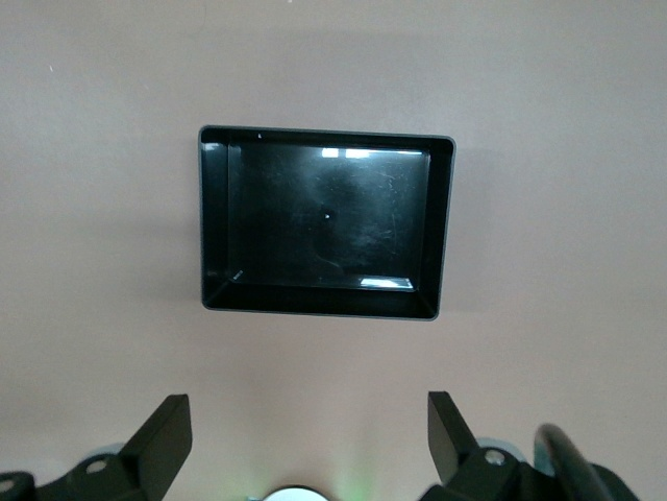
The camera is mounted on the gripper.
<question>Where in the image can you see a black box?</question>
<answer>(443, 209)</answer>
